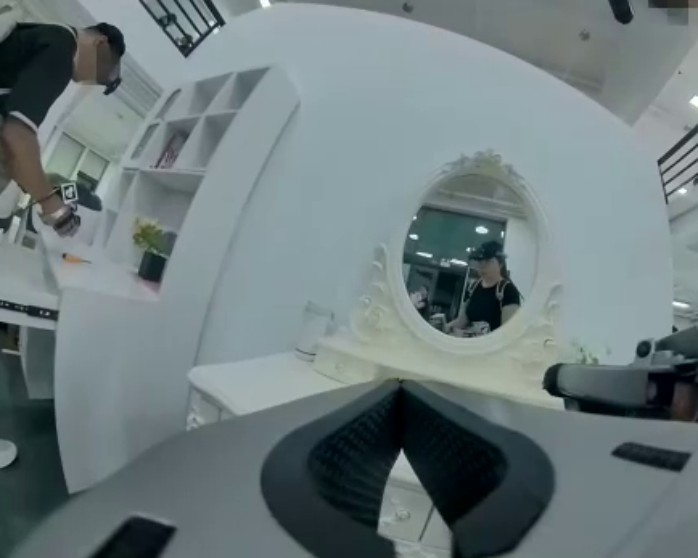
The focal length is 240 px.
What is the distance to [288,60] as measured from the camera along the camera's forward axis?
1.320 m

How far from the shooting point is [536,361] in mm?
572

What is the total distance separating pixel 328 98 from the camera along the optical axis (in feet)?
3.618

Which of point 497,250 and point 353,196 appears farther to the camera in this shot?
point 353,196

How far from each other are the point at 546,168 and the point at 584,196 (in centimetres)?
19.7

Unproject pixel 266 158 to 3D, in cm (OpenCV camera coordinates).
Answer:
(-42.4, -57.6, 110.9)

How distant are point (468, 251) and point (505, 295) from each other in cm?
19.3

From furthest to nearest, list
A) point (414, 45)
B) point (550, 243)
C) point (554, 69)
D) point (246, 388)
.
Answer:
point (554, 69)
point (414, 45)
point (550, 243)
point (246, 388)

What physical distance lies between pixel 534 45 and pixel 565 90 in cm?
418.5

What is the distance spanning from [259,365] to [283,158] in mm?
926

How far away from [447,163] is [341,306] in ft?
2.103

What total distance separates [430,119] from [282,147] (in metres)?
0.726

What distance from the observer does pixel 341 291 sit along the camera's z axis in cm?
87.4

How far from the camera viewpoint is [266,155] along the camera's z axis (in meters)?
1.099

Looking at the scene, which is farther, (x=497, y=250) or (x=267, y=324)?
(x=267, y=324)

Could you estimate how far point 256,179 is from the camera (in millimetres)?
1101

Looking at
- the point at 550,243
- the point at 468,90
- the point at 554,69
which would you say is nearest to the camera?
the point at 550,243

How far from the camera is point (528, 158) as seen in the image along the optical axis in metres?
0.721

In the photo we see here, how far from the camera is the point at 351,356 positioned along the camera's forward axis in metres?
0.633

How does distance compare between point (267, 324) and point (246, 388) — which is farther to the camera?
point (267, 324)

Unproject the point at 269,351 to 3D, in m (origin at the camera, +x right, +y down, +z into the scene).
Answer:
(-0.305, 0.274, 0.923)

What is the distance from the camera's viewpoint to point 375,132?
96.4 centimetres

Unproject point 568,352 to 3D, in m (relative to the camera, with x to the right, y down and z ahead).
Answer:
(0.646, 0.249, 0.538)
